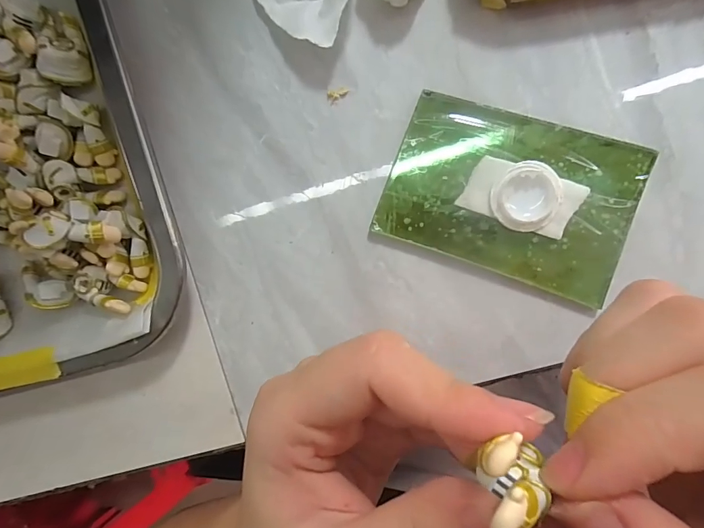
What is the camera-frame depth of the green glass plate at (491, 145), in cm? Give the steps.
Edges: (398, 148), (630, 230)
Real size across the line of sight ~ 10.4 cm
Apparent size = sqrt((630 - 398)**2 + (230 - 148)**2) = 246 px
Focal length ~ 390 px
Distance = focal length * real size / apparent size = 390 * 10.4 / 246 = 16.5 cm
